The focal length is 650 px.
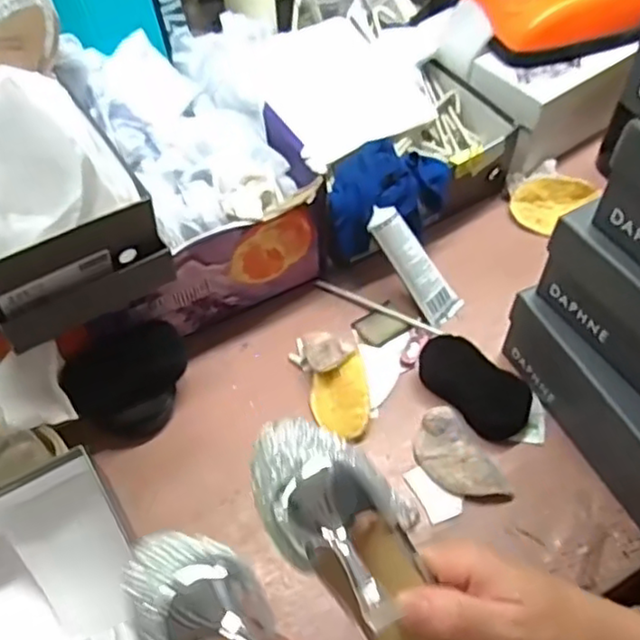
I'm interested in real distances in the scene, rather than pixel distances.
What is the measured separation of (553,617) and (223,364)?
497 millimetres

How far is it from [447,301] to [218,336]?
265 mm

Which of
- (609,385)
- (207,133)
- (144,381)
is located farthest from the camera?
(207,133)

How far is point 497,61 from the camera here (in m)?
0.857

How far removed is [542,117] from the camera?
2.814 ft

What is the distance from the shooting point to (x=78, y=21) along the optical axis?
0.742m

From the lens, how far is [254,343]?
745mm

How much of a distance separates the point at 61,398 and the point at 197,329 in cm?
18.9

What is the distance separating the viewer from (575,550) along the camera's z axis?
588mm

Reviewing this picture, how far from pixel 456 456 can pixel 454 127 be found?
449 mm

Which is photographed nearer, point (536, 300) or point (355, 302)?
point (536, 300)

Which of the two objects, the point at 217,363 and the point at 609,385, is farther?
the point at 217,363

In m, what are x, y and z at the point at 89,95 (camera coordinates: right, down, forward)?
(-0.248, -0.233, 0.739)

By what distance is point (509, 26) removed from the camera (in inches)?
33.44

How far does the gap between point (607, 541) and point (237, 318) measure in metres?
0.458

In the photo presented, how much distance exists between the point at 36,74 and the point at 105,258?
178mm

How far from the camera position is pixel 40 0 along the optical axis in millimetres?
603

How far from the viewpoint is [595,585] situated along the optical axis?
57.0 cm

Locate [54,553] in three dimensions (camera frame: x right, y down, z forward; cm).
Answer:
(-23.1, 20.4, 53.2)

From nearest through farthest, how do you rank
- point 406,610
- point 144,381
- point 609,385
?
point 406,610, point 609,385, point 144,381

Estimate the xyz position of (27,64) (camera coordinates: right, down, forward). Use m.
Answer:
(-0.266, -0.224, 0.628)

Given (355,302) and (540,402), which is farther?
(355,302)

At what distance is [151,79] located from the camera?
2.570ft
